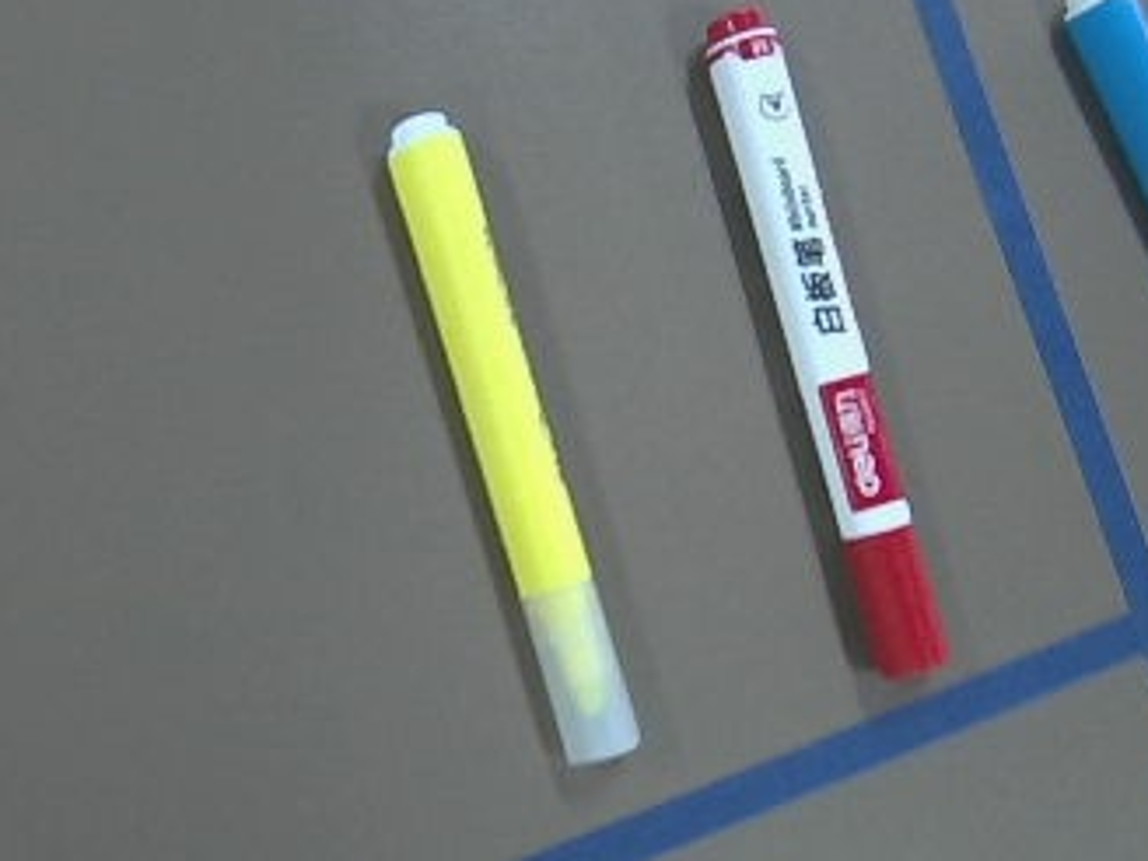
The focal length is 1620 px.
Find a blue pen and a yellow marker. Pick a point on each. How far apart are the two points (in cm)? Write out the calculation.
Blue pen: at (1107, 22), depth ≈ 35.9 cm
Yellow marker: at (432, 169), depth ≈ 31.6 cm
Offset in the image plane ≈ 15.5 cm
Depth offset = 35.9 - 31.6 = 4.3 cm
Total distance = √(offset in the image plane² + depth offset²) = √(15.5² + 4.3²) = 16.1 cm
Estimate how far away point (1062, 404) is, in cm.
36.5
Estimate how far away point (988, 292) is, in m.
0.36
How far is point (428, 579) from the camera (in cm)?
32.6
